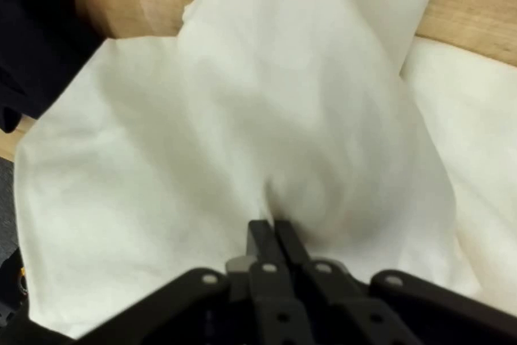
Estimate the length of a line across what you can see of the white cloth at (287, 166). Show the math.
Actual size ≈ 23.1 cm
Edge pixels: (15, 170), (499, 163)
Size in the image = √((499 - 15)² + (170 - 163)²) = 484 px
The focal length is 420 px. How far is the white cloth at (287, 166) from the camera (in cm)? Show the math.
Depth = focal length · actual size / size in the image = 420 · 23.1 / 484 = 20.0 cm
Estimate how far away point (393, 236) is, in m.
0.173
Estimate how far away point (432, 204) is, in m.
0.173
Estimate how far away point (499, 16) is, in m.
0.176
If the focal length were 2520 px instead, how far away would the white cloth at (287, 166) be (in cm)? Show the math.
Depth = focal length · actual size / size in the image = 2520 · 23.1 / 484 = 120.3 cm
